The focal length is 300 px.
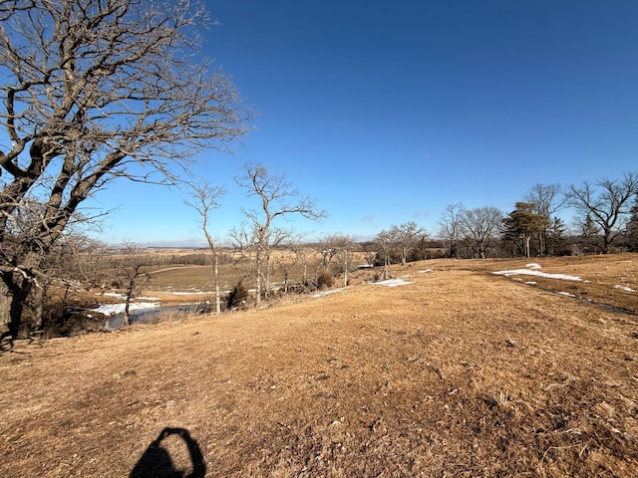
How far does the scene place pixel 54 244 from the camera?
5277 mm

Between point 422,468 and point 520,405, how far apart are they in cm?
151

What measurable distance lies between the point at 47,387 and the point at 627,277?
667 inches

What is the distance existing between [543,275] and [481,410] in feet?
45.1

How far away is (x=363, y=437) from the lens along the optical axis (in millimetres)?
2750

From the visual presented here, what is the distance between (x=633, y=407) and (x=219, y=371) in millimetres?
4952

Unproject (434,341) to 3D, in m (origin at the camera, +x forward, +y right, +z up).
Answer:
(5.37, 2.09, -1.85)

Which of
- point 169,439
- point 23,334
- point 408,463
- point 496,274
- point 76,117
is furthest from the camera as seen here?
point 496,274

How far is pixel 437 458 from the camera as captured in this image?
2404mm

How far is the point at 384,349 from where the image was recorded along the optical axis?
16.9ft

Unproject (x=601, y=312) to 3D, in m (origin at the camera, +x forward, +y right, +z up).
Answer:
(6.79, 6.48, -1.68)

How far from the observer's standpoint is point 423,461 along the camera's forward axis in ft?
7.81

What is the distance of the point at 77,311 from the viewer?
28609 mm

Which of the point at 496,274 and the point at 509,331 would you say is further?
the point at 496,274

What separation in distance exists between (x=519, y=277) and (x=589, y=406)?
42.3 feet

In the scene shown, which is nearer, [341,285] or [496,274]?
[496,274]

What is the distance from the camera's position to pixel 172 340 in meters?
6.87

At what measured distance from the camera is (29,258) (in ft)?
17.7

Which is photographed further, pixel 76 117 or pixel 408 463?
pixel 76 117

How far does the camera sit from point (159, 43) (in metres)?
5.23

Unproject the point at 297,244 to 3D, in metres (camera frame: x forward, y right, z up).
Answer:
(29.14, -2.11, -0.54)

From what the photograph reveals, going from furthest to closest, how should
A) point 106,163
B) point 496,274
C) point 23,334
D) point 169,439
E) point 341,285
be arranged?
point 341,285 > point 496,274 > point 23,334 > point 106,163 > point 169,439

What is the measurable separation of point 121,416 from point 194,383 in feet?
3.15
